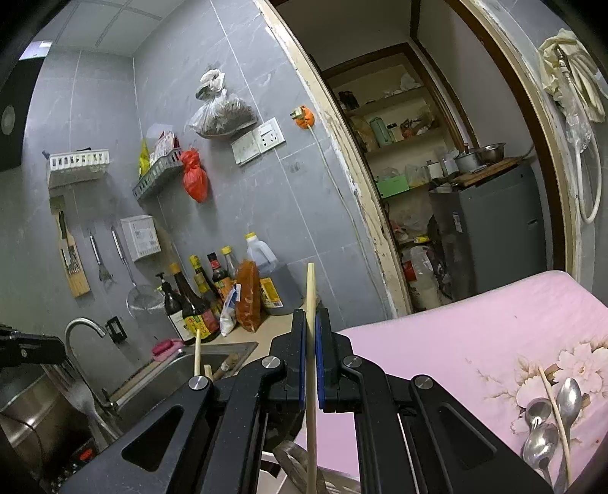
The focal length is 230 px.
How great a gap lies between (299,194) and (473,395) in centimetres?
61.0

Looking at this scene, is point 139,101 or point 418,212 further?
point 418,212

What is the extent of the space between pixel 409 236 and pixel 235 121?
1.596m

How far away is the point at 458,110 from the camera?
3.892 ft

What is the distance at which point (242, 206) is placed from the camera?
2.342 ft

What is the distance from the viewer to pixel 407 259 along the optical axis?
1480 millimetres

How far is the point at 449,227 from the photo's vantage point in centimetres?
106.0

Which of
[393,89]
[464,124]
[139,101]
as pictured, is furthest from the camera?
[393,89]

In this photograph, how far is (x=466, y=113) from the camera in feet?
3.664

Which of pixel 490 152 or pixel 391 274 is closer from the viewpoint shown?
pixel 391 274

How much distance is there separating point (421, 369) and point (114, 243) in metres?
0.930

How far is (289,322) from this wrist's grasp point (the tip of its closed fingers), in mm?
492

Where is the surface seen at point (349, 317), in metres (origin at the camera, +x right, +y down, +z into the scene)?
(0.135, 0.192, 0.705)

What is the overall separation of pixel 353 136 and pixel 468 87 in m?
1.136

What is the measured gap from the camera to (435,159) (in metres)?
1.586

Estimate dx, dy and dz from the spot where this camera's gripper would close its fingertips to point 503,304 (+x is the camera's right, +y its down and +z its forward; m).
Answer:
(0.317, 0.041, 0.139)

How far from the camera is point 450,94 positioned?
3.815ft

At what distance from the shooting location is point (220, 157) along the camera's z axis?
686mm

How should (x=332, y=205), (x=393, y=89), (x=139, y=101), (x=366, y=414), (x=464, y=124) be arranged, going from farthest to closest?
(x=393, y=89), (x=464, y=124), (x=139, y=101), (x=332, y=205), (x=366, y=414)

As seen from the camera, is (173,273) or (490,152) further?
(490,152)

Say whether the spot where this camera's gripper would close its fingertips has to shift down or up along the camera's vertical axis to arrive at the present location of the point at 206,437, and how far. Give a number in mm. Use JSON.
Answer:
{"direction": "down", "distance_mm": 19}

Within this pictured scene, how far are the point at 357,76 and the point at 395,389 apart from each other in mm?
2240

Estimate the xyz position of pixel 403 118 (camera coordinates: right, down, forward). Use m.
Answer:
(0.814, -1.140, 1.572)

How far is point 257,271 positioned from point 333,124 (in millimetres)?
466

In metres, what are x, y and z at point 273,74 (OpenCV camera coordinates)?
(-0.100, -0.556, 0.552)

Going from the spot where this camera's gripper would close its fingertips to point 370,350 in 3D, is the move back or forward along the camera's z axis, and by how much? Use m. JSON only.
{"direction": "forward", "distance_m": 0.194}

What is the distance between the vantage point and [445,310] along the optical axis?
32.7 centimetres
